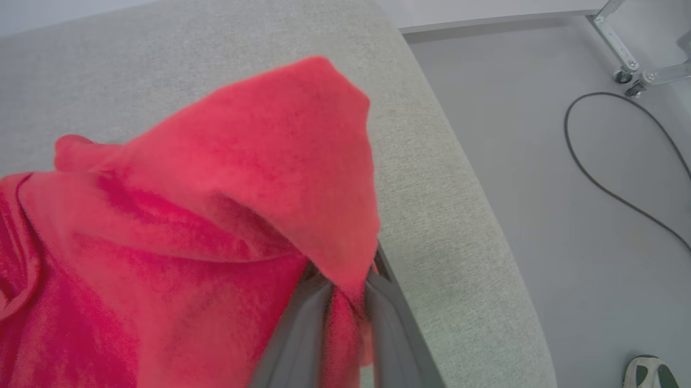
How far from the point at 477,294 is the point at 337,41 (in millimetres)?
243

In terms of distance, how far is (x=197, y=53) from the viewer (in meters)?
0.230

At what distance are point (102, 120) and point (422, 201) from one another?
0.250 m

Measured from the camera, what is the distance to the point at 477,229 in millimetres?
183

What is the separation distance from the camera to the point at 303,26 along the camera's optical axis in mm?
255

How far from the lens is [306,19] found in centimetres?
26.0

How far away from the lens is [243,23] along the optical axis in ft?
0.820

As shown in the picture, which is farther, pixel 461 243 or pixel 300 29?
pixel 300 29

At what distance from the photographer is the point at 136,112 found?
20.0 cm

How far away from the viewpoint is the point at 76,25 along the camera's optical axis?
0.242m

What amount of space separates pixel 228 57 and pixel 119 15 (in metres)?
0.135

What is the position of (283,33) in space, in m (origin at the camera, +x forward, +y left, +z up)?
(0.248, 0.057, 0.153)

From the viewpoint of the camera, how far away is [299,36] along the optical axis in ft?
0.814

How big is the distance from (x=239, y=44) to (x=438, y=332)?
0.912ft

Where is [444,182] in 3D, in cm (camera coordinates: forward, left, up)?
(19.6, -7.4, 0.8)

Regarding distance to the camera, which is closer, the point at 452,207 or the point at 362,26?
the point at 452,207

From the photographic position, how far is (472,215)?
0.187 m

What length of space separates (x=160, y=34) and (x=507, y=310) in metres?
0.361

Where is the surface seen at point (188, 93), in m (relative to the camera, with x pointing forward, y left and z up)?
(0.210, 0.126, 0.081)

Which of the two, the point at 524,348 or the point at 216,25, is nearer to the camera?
the point at 524,348

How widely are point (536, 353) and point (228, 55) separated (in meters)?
0.320
